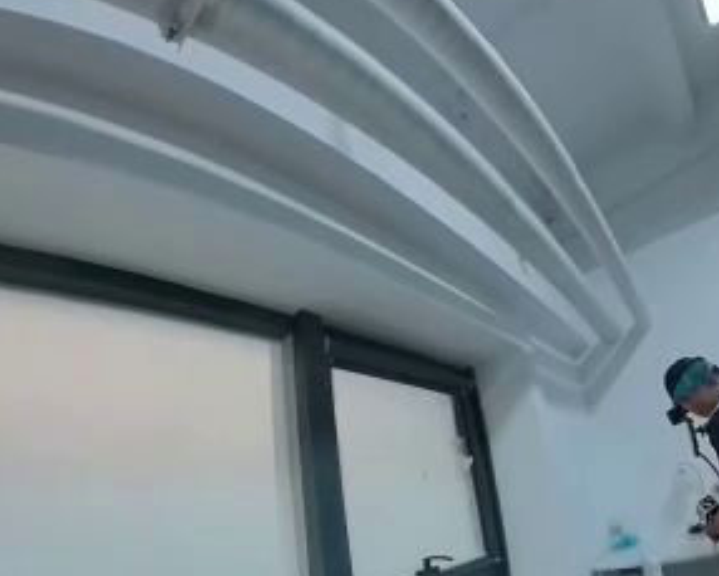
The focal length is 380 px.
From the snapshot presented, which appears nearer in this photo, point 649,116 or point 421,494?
point 421,494

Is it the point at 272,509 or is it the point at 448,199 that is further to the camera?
the point at 448,199

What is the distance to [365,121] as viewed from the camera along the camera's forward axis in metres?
0.88

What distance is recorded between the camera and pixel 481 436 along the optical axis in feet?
4.85

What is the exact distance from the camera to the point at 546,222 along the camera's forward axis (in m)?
2.90

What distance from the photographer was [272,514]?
800 millimetres

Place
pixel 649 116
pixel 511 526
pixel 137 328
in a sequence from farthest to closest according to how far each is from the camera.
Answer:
pixel 649 116 → pixel 511 526 → pixel 137 328

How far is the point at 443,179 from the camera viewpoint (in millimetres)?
1043

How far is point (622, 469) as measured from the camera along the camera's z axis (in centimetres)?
185.2

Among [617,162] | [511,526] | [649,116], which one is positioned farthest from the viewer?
[617,162]

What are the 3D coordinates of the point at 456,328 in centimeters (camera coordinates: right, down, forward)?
(33.9, 13.1, 132.3)

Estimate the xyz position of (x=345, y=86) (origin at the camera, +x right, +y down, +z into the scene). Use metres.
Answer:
(-0.028, -0.421, 0.808)

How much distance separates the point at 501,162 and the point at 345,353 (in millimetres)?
1841

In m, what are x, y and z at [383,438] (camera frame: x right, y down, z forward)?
(0.078, 0.475, 1.145)

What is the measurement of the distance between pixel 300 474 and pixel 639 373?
2.19 m

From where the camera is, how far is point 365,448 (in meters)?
1.07

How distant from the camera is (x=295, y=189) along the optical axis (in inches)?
39.36

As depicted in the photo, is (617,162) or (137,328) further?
(617,162)

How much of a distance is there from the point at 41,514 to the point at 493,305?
62.33 inches

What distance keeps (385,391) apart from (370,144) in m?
0.77

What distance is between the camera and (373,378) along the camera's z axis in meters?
1.25

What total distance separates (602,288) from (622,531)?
63.28 inches

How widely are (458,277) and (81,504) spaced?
1.33m
